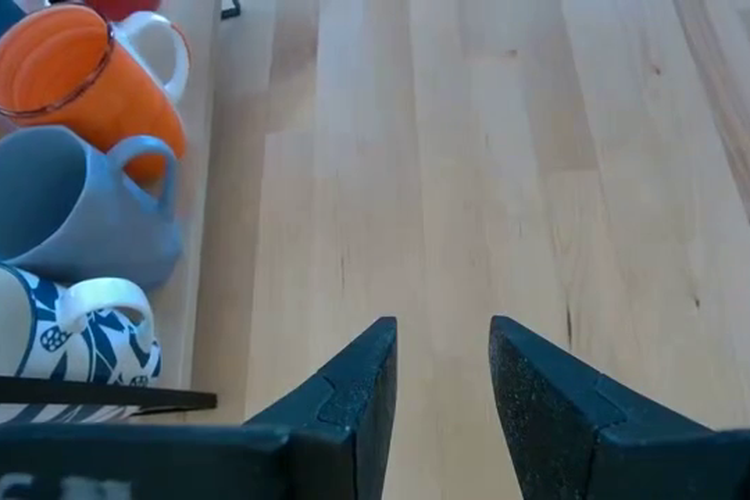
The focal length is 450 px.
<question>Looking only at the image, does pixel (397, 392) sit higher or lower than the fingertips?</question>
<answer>In the image, pixel (397, 392) appears lower than the fingertips.</answer>
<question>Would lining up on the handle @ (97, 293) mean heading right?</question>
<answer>no</answer>
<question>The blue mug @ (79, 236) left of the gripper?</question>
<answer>yes</answer>
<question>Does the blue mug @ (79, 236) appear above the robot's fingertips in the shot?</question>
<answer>Yes.</answer>
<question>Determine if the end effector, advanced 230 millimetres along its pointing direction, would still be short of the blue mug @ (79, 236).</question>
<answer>no</answer>
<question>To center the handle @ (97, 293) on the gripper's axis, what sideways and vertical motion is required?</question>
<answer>It's 6.4 inches to the left and 1.5 inches down.</answer>
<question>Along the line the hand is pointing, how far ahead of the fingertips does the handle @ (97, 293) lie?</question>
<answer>It's 4.2 inches.</answer>
